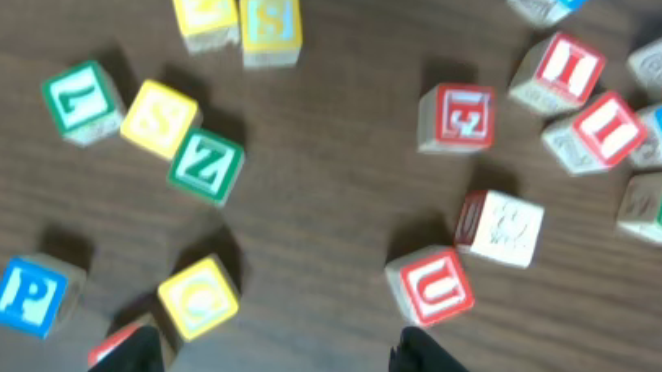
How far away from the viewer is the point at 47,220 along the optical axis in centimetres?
27.0

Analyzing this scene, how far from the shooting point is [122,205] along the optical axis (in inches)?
10.86

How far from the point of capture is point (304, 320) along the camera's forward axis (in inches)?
11.24

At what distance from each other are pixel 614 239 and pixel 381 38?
17.2cm

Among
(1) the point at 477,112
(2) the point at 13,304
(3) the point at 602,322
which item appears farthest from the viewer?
(3) the point at 602,322

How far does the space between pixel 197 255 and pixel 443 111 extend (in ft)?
0.487

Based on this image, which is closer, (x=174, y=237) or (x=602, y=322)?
(x=174, y=237)

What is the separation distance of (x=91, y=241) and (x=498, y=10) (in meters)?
0.263

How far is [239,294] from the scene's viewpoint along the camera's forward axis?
281 millimetres

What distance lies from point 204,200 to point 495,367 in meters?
0.182

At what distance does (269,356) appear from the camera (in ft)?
0.924

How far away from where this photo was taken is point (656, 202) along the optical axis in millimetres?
288

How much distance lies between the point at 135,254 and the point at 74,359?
64 millimetres

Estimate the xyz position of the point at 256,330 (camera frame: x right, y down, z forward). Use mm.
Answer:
(-41, 77, 282)

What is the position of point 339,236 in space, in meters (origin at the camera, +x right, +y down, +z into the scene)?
(0.003, 0.027, 0.291)

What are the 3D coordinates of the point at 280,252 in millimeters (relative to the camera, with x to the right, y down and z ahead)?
(-28, 36, 286)

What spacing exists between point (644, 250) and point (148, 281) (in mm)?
275

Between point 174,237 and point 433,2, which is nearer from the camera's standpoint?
point 174,237

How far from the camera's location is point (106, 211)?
27.5 cm

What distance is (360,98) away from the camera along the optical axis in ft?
0.979

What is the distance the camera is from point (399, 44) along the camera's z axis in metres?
0.304

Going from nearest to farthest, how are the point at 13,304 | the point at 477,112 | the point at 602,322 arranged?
1. the point at 13,304
2. the point at 477,112
3. the point at 602,322
